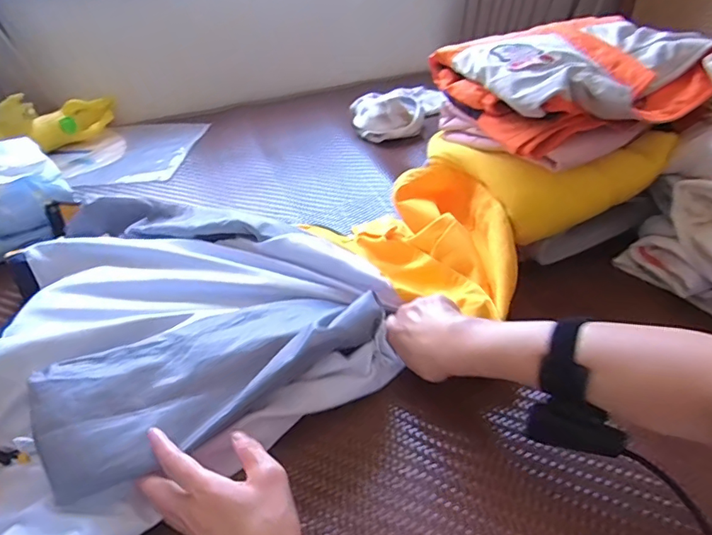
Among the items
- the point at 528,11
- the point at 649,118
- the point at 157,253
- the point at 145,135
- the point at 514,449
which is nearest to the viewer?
the point at 514,449

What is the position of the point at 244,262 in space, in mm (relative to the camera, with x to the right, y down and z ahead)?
(-137, -6, 609)

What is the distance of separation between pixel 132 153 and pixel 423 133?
0.64 meters

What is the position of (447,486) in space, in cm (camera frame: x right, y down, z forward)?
(7.7, 18.6, 41.7)

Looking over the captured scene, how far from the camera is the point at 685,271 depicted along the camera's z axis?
559 mm

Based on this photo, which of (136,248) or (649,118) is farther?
(136,248)

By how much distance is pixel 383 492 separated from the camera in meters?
0.42

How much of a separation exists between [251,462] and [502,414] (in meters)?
0.24

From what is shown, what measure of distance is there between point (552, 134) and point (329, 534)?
1.514 feet

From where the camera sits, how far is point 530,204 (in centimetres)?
60.8

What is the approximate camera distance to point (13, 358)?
45.0cm

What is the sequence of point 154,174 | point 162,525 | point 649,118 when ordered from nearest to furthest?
point 162,525
point 649,118
point 154,174

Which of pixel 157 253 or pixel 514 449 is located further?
pixel 157 253

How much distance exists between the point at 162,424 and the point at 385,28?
55.18 inches

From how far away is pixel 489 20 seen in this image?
1.44 m

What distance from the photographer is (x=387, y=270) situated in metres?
0.63

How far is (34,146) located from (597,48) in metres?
0.87

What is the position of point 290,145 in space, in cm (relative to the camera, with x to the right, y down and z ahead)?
(-14.2, -26.3, 107.6)

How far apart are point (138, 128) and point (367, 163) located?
22.61 inches

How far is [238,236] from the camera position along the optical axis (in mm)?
648

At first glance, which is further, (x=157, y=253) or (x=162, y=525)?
(x=157, y=253)

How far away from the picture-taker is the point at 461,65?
0.67 meters

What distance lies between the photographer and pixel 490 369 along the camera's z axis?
41.3cm
